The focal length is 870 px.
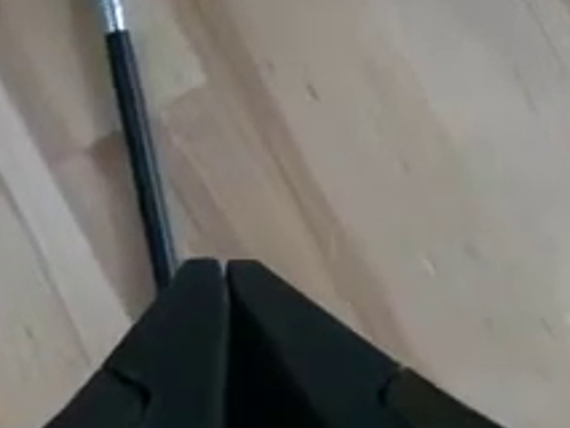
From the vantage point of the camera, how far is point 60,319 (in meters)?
0.192

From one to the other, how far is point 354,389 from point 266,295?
0.075 ft

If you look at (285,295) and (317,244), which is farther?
(317,244)

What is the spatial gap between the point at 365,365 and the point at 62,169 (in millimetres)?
133

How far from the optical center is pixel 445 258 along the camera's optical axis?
211 mm

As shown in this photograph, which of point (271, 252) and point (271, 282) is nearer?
point (271, 282)

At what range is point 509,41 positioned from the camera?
221 mm

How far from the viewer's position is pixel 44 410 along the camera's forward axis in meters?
0.189

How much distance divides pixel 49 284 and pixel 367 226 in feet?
0.245

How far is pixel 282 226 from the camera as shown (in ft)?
0.671

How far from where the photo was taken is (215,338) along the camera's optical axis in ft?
0.269

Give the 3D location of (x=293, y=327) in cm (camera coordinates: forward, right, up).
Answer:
(8.6, 0.0, -1.1)

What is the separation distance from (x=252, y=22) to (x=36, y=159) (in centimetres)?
6.2

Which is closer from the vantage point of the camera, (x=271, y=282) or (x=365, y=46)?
(x=271, y=282)

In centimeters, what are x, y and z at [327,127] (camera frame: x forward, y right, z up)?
(21.0, 0.9, 2.1)

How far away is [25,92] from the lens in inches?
7.74

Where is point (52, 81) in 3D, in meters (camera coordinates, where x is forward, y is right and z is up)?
(0.198, -0.055, 0.031)

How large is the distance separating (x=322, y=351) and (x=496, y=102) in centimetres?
15.0

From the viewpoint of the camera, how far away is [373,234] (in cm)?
20.8

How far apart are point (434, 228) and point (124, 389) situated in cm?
14.9

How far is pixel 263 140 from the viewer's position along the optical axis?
0.206 meters
